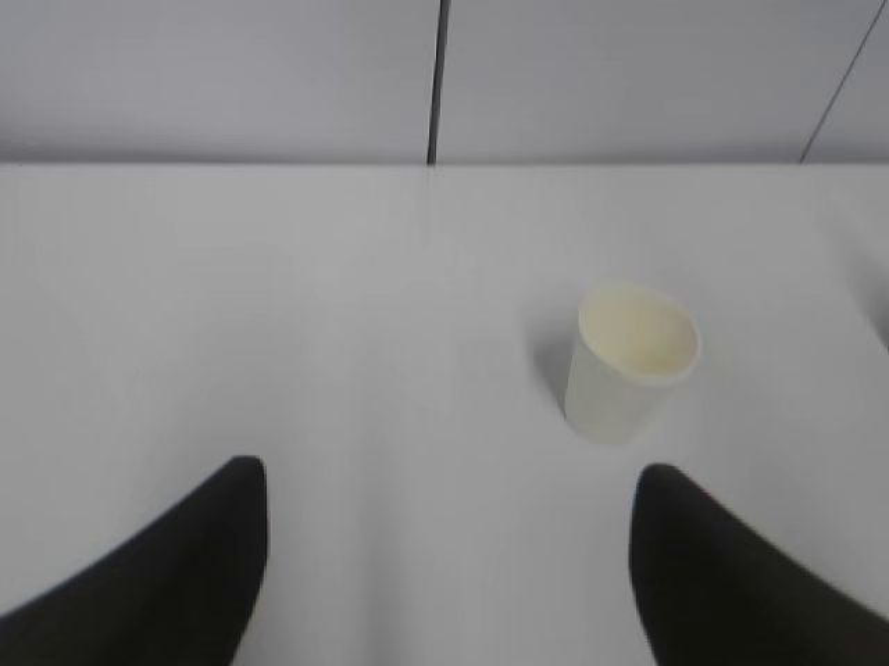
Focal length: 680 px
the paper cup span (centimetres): 9.6
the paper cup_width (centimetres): 6.4
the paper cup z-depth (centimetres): 43.4
